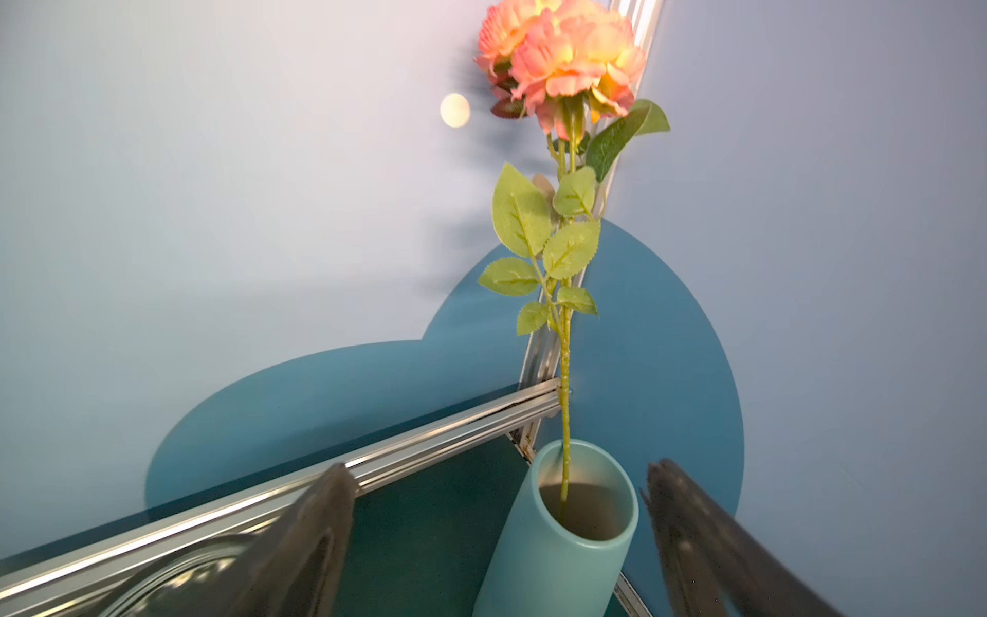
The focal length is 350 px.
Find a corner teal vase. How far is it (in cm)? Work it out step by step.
Pixel: (555, 566)
Opposite edges: (507, 520), (622, 564)
Apparent size = sqrt((622 - 507)**2 + (564 - 520)**2) = 123 px
Real size ~ 7.8 cm
Depth = focal length * real size / apparent size = 350 * 7.8 / 123 = 22.2 cm
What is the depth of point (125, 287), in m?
0.230
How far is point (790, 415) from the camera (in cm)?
26.7
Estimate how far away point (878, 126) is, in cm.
22.0
